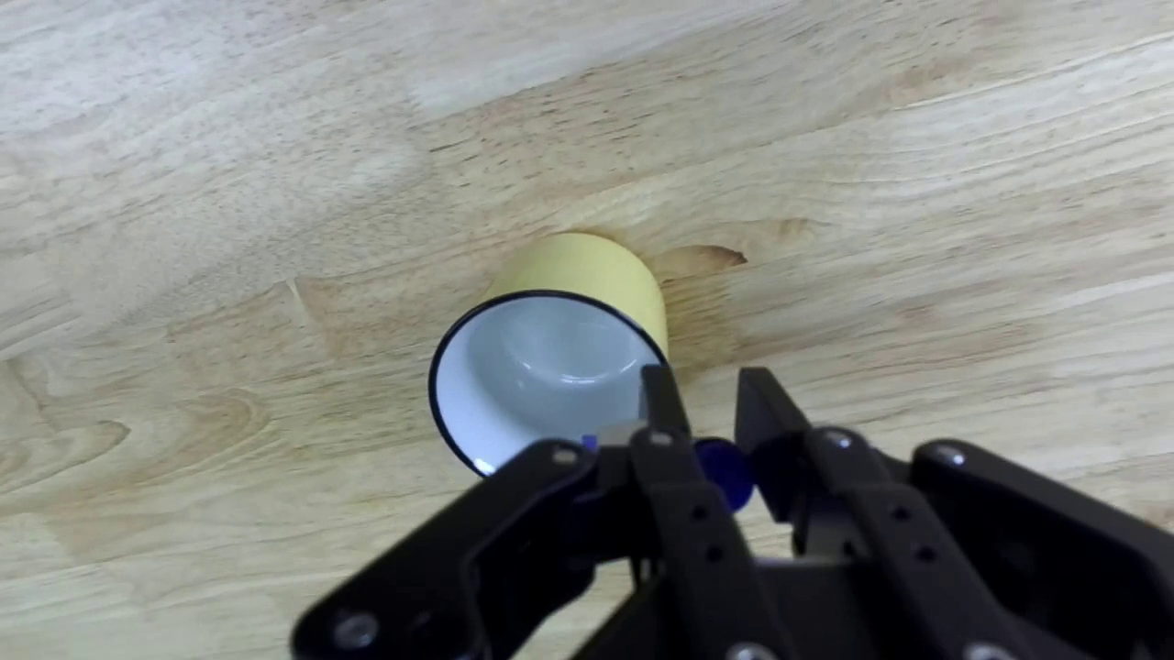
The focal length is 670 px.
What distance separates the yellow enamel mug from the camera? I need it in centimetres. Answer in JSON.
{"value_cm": 33.6}
